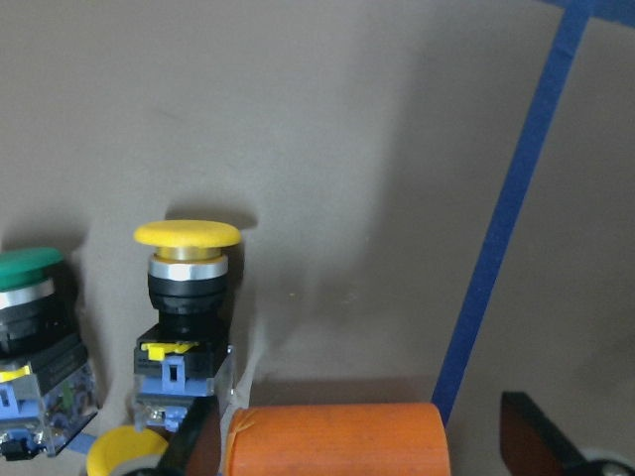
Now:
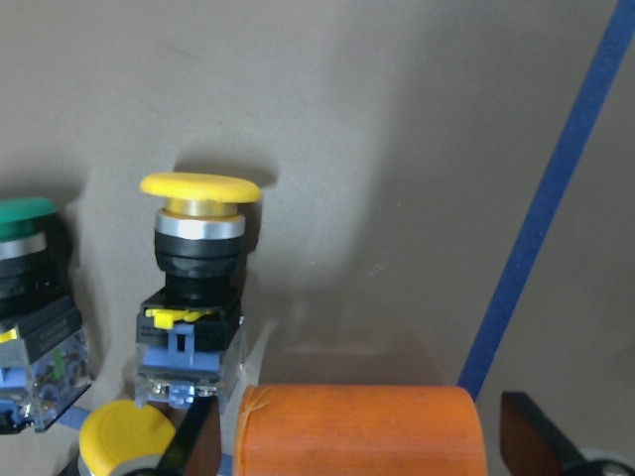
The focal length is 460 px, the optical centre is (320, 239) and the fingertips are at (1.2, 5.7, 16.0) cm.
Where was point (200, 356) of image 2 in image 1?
[191, 383]
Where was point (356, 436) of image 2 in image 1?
[333, 451]
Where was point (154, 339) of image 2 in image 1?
[149, 370]
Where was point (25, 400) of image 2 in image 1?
[38, 428]
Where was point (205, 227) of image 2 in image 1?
[191, 269]
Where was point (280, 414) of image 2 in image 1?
[264, 433]
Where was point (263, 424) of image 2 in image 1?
[249, 443]
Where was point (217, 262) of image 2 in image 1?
[203, 299]
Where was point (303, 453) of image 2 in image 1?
[284, 468]
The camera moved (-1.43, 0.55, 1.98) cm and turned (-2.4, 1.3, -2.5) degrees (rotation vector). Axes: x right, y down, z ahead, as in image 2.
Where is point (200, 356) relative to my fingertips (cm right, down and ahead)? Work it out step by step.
Match in image 1: (191, 383)
Lens distortion: small
With the camera's turn undone = (191, 383) rotated by (2.4, -1.3, 2.5) degrees = (176, 357)
Shift in x = 176 - 200 = -24 px
Pixels from centre = 176 - 320 = -144 px
Depth = (focal length * move right - pixels from centre * move ahead) / shift = (460 * (-1.43) - (-144) * 1.98) / (-24) = (-657.8 - (-285.12)) / (-24) = -372.68 / (-24) = 15.5 cm
Right of the camera = (x - centre x) * depth / focal length = (200 - 320) * 15.5 / 460 = -4.0 cm
Down from the camera = (y - centre y) * depth / focal length = (356 - 239) * 15.5 / 460 = 3.9 cm
Offset = (right, down, depth) - fingertips = (-4.0, 3.9, 15.5) - (1.2, 5.7, 16.0) = (-5.2, -1.8, -0.5) cm
Between the fingers? no
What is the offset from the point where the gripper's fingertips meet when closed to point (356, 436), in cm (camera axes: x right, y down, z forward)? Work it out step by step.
Match in image 1: (333, 451)
Lens distortion: small
With the camera's turn undone = (333, 451) rotated by (2.4, -1.3, 2.5) degrees = (314, 428)
Shift in x = 314 - 356 = -42 px
Pixels from centre = 314 - 320 = -6 px
Depth = (focal length * move right - pixels from centre * move ahead) / shift = (460 * (-1.43) - (-6) * 1.98) / (-42) = (-657.8 - (-11.88)) / (-42) = -645.92 / (-42) = 15.4 cm
Right of the camera = (x - centre x) * depth / focal length = (356 - 320) * 15.4 / 460 = 1.2 cm
Down from the camera = (y - centre y) * depth / focal length = (436 - 239) * 15.4 / 460 = 6.6 cm
Offset = (right, down, depth) - fingertips = (1.2, 6.6, 15.4) - (1.2, 5.7, 16.0) = (0.0, 0.9, -0.6) cm
Between the fingers? yes
